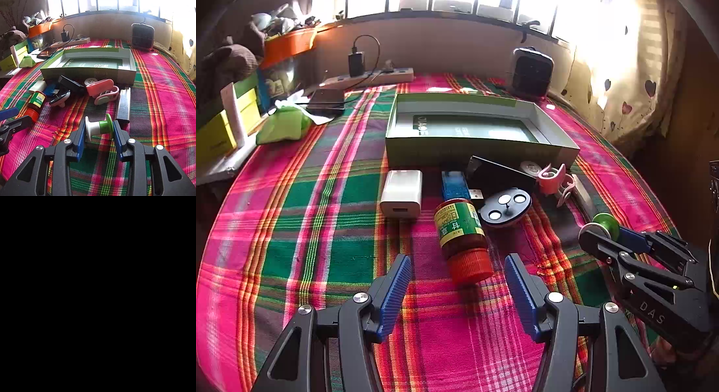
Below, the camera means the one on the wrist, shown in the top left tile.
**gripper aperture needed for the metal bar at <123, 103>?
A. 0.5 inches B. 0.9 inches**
B

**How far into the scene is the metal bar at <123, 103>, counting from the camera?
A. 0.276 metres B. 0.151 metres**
B

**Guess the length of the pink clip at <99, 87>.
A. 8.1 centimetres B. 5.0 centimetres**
B

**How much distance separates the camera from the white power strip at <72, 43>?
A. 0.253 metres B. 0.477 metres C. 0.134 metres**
B

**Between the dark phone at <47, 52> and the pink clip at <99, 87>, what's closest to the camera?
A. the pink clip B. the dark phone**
A

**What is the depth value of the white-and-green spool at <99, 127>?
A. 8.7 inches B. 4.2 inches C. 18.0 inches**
B

